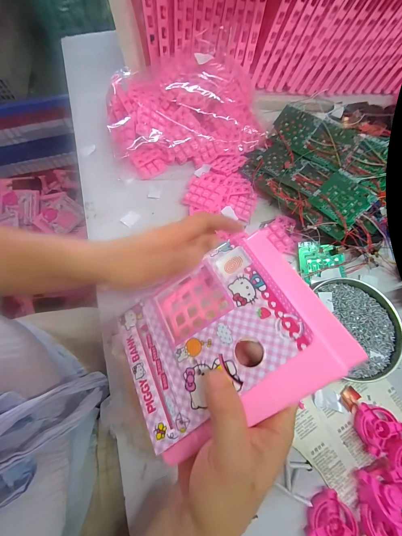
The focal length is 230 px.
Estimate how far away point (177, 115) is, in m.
0.371
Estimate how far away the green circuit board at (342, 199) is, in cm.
35.3
